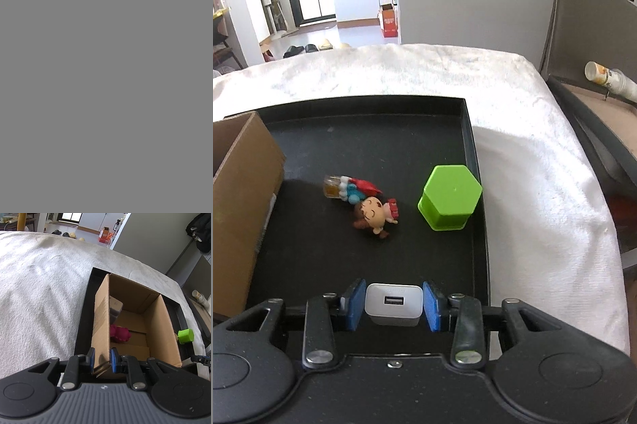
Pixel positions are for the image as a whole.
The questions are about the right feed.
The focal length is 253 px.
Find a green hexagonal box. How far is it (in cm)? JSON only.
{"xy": [450, 196], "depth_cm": 21.0}
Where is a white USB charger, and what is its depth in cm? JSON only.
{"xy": [393, 304], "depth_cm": 12.4}
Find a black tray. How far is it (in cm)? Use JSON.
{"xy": [374, 136], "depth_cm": 32.4}
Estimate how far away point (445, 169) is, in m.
0.217
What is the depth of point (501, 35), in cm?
110.2
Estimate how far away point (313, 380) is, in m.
0.048
